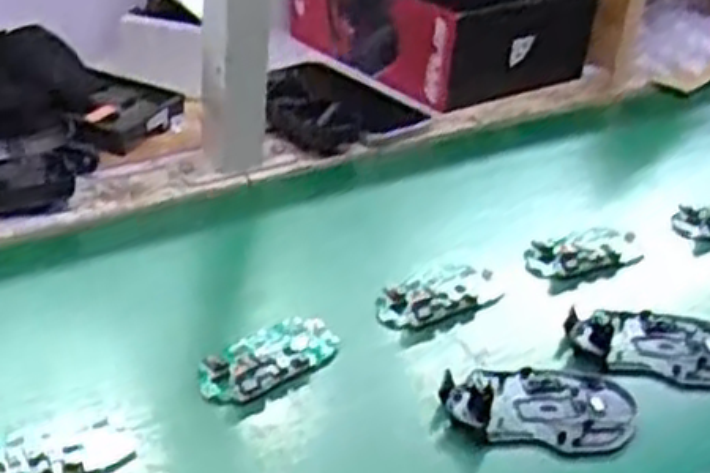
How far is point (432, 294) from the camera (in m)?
0.74
